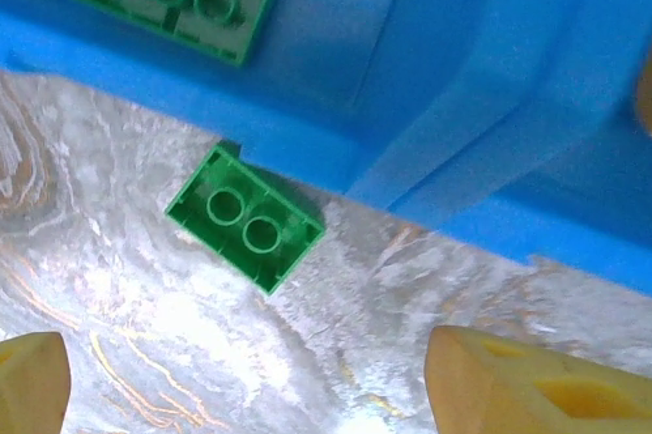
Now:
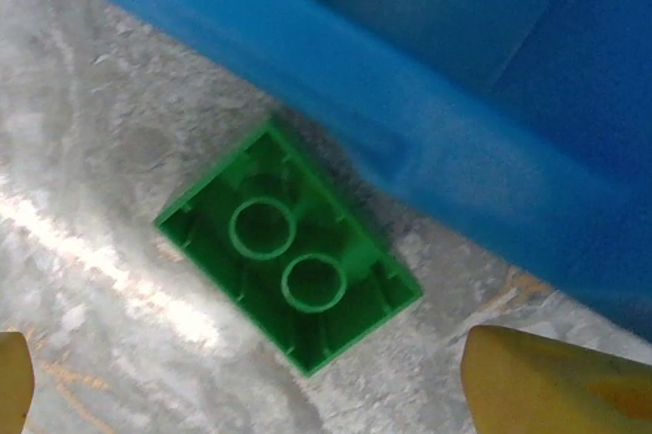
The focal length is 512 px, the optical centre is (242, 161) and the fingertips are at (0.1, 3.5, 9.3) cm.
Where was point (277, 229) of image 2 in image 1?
[236, 206]
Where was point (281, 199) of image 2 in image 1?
[233, 187]
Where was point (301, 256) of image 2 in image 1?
[251, 219]
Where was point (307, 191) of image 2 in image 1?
[246, 180]
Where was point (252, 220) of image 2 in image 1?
[222, 204]
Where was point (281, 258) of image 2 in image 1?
[240, 222]
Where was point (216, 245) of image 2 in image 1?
[203, 222]
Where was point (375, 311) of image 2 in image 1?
[302, 247]
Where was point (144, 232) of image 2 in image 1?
[167, 228]
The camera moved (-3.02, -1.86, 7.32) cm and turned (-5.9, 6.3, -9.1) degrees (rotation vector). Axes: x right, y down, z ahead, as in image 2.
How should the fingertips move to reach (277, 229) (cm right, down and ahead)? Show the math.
Same point in image 1: (236, 206)
Lens distortion: small
Corrected for the turn = (236, 206) rotated by (5.9, -6.3, 9.1) degrees = (177, 147)
Shift in x = 177 - 277 = -100 px
Pixels from centre = 177 - 242 = -65 px
Depth = (focal length * move right - pixels from centre * move ahead) / shift = (512 * (-3.02) - (-65) * 7.32) / (-100) = (-1546.24 - (-475.8)) / (-100) = -1070.44 / (-100) = 10.7 cm
Right of the camera = (x - centre x) * depth / focal length = (277 - 242) * 10.7 / 512 = 0.7 cm
Down from the camera = (y - centre y) * depth / focal length = (229 - 161) * 10.7 / 512 = 1.4 cm
From the fingertips = (right, down, depth) - fingertips = (0.7, 1.4, 10.7) - (0.1, 3.5, 9.3) = (0.6, -2.1, 1.4) cm
If I closed now, would that point be between the fingertips? no
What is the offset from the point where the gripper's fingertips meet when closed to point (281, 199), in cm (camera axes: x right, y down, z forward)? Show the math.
Same point in image 1: (233, 187)
Lens distortion: small
Corrected for the turn = (233, 187) rotated by (5.9, -6.3, 9.1) degrees = (177, 128)
Shift in x = 177 - 281 = -104 px
Pixels from centre = 177 - 242 = -65 px
Depth = (focal length * move right - pixels from centre * move ahead) / shift = (512 * (-3.02) - (-65) * 7.32) / (-104) = (-1546.24 - (-475.8)) / (-104) = -1070.44 / (-104) = 10.3 cm
Right of the camera = (x - centre x) * depth / focal length = (281 - 242) * 10.3 / 512 = 0.8 cm
Down from the camera = (y - centre y) * depth / focal length = (199 - 161) * 10.3 / 512 = 0.8 cm
From the fingertips = (right, down, depth) - fingertips = (0.8, 0.8, 10.3) - (0.1, 3.5, 9.3) = (0.7, -2.7, 1.0) cm
If I closed now, would that point be between the fingertips? no
